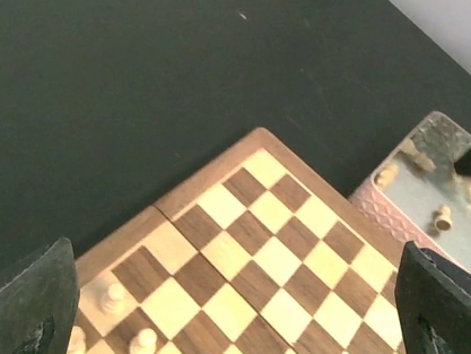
The board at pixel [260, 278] sits 13 in from the camera.
According to the wrist camera, the board sits relative to the claw's center line at 7 in down.
From the hand's current position, the board is to the right.
